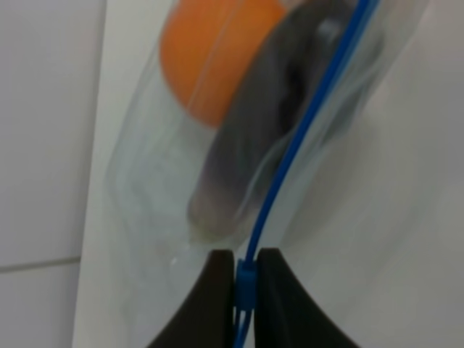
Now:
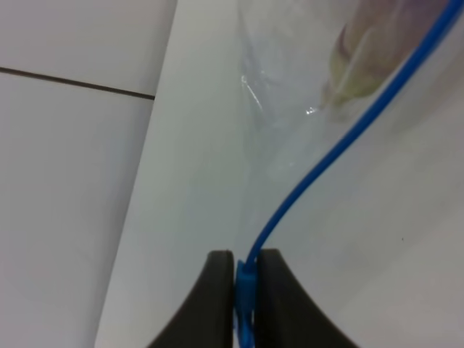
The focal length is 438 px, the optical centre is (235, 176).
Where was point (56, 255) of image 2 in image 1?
out of view
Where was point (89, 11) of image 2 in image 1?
[3, 197]
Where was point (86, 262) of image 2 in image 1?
out of view
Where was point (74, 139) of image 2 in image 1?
[1, 316]
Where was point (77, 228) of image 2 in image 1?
out of view
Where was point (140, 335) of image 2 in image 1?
out of view
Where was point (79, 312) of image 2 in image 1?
out of view
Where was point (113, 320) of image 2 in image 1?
out of view
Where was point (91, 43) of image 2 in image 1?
[8, 224]
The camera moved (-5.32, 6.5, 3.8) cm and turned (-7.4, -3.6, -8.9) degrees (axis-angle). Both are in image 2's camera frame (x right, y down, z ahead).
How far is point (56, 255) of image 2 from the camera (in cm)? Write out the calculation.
In image 1: out of view, so can't triangulate
Depth ~ 36.9 cm
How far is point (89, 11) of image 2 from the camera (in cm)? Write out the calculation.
In image 1: (3, 197)
Lens distortion: small
With the camera's turn undone = (3, 197) rotated by (7.4, 3.6, 8.9) degrees = (39, 107)
Parallax in y = 107 - 11 = 96 px
Pixels from centre = 107 - 176 = -69 px
Depth = (focal length * move down - pixels from centre * move ahead) / parallax = (438 * 6.5 - (-69) * 3.8) / 96 = (2847 - (-262.2)) / 96 = 3109.2 / 96 = 32.4 cm
